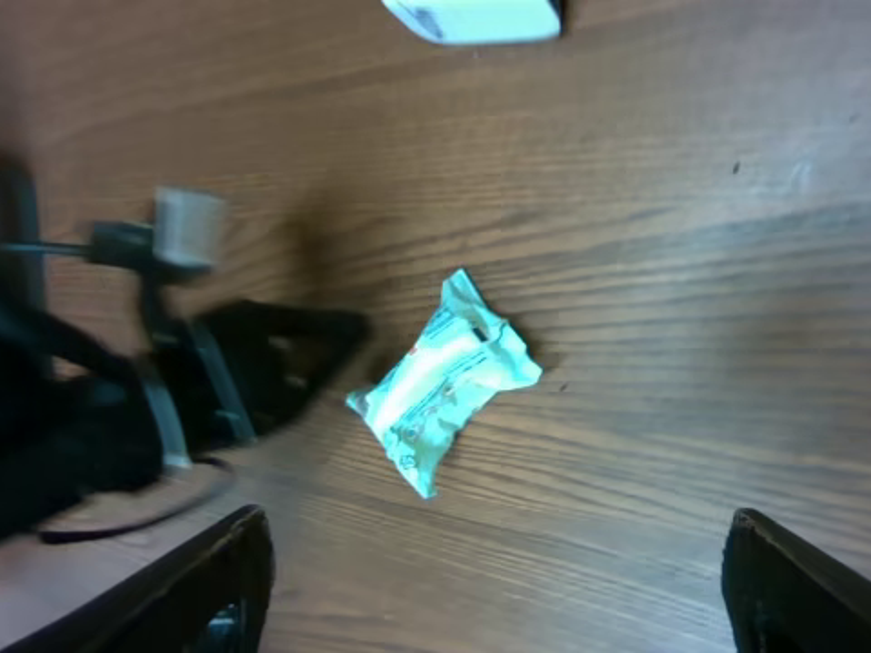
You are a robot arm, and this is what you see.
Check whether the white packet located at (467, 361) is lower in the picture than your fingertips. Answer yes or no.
no
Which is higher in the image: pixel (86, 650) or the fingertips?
the fingertips
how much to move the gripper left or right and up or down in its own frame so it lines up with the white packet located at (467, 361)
left: 1.8 cm; down: 8.8 cm
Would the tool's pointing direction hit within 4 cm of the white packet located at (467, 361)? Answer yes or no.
no
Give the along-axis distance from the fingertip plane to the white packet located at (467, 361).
22.5 cm
